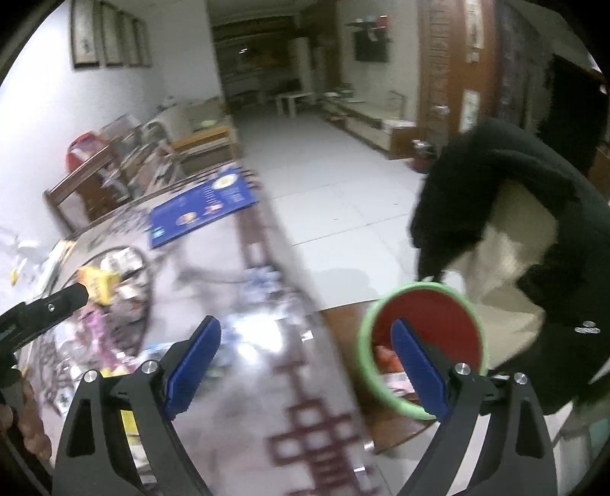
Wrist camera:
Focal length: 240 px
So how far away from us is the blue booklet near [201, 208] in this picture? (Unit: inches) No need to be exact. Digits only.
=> 19
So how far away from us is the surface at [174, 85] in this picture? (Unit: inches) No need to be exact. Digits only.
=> 89
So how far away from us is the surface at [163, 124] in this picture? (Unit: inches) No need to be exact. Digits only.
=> 58
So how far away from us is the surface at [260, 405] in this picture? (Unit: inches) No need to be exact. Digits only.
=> 9
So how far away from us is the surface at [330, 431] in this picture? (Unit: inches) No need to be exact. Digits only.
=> 8
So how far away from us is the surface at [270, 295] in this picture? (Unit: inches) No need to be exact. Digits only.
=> 13
